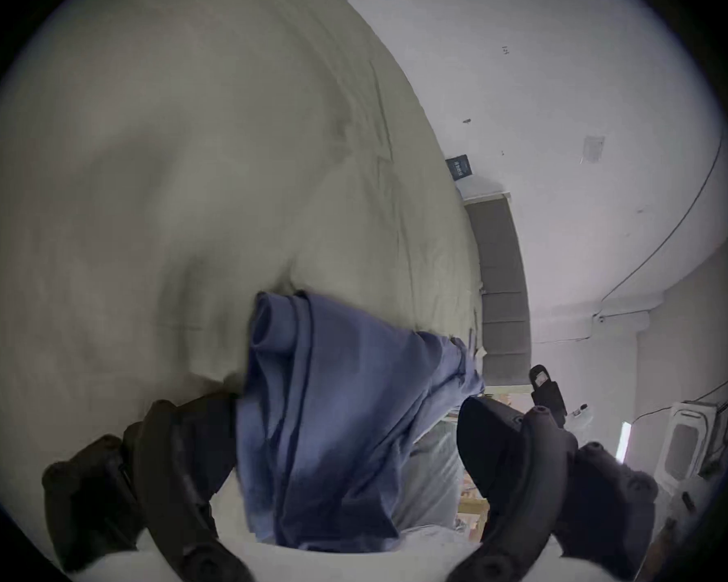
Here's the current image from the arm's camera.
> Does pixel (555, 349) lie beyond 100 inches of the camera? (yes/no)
no
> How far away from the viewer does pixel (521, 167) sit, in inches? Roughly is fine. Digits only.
42
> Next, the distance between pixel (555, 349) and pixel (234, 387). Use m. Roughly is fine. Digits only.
2.14
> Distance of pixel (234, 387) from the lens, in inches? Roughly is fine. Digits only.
3
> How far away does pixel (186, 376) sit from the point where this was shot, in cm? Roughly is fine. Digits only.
6
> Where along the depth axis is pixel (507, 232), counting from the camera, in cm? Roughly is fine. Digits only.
118
